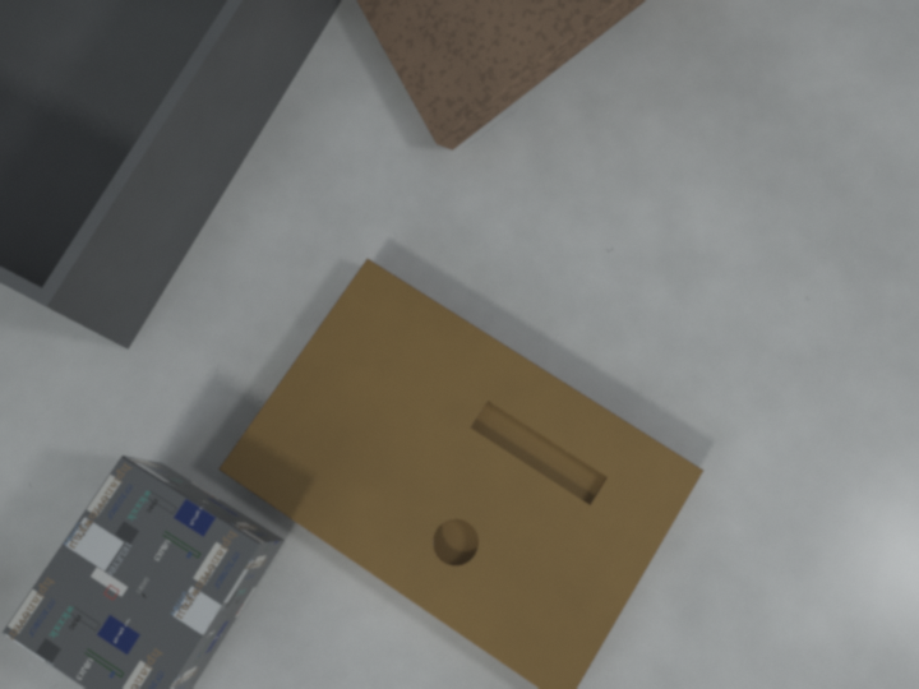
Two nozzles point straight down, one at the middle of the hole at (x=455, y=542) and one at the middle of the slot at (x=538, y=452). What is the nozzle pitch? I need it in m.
0.056 m.
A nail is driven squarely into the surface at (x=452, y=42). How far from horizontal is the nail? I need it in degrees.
60 degrees.
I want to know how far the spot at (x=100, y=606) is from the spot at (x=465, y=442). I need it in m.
0.170 m.
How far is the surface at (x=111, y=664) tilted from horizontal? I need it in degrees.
0 degrees.
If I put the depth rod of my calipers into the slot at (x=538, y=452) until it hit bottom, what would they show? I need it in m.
0.005 m.
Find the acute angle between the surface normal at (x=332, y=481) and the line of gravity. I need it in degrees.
0 degrees.
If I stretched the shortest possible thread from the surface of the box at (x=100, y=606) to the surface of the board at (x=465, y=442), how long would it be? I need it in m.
0.011 m.
